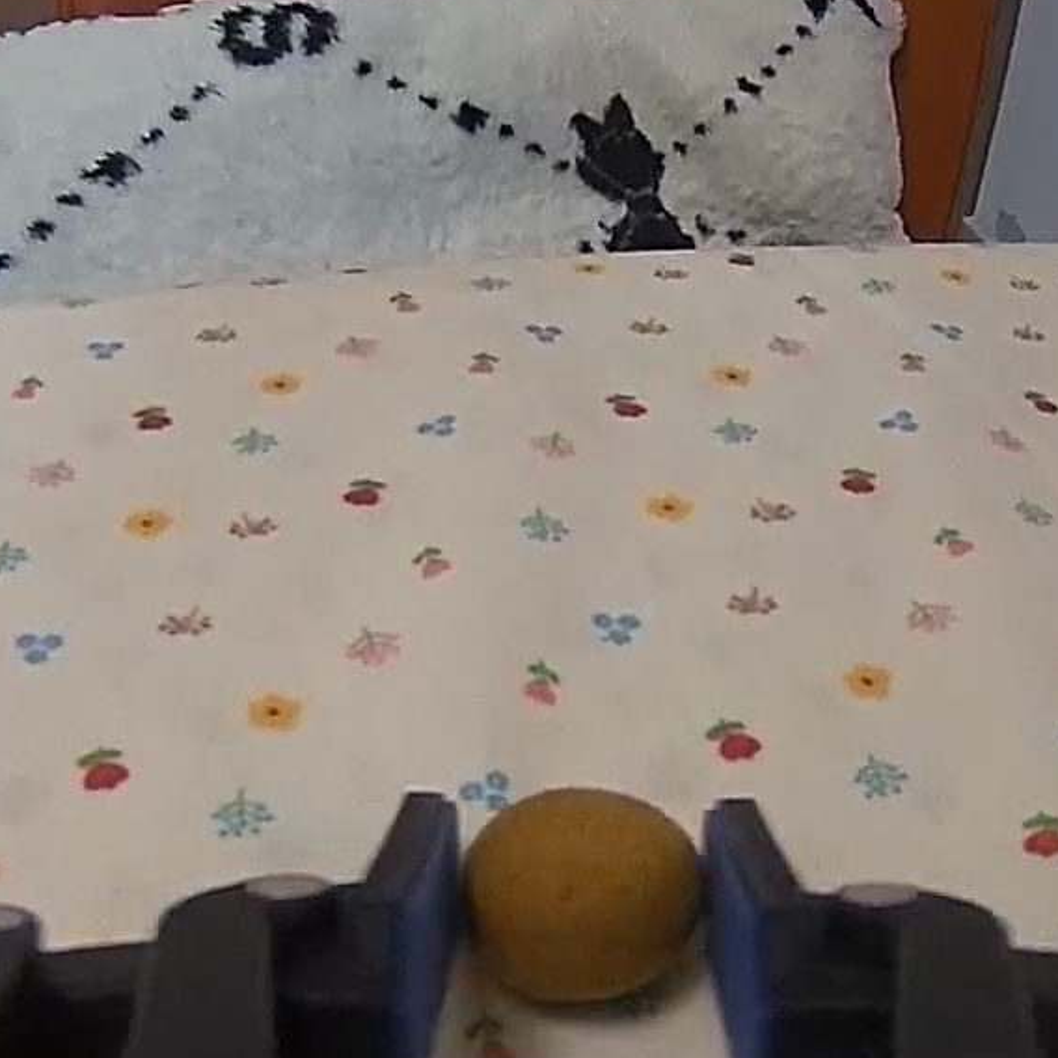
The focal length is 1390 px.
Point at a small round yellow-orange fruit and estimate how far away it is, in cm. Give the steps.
Pixel: (580, 878)
Opposite edges: (565, 789), (604, 1001)
Size in pixels = sqrt((604 - 565)^2 + (1001 - 789)^2) = 216 px
Real size: about 2.4 cm
Distance from the camera = focal length * real size / size in pixels = 1390 * 2.4 / 216 = 15.4 cm
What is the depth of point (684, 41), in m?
0.63
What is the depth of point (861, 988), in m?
0.11
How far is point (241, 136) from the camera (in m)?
0.52
